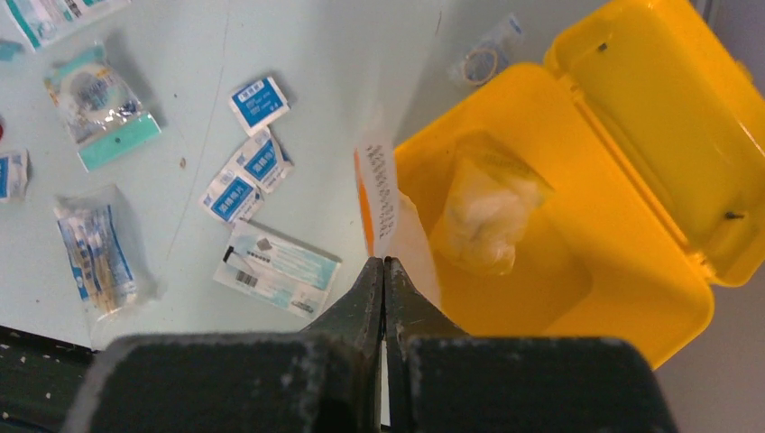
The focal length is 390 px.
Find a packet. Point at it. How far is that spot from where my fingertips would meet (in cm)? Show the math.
Where the fingertips would meet: pixel (384, 262), depth ≈ 14.9 cm
Packet: pixel (110, 125), depth ≈ 35.1 cm
Ahead = object depth − fingertip depth = 35.1 − 14.9 = 20.2 cm
Right of the fingertips ≈ -25.1 cm
Down from the fingertips ≈ -10.1 cm
Straight-line distance = √(ahead² + right² + down²) = √(20.2² + (-25.1)² + (-10.1)²) = 33.8 cm
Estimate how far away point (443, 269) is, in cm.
36.7
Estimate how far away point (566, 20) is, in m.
0.392
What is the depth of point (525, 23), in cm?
38.9
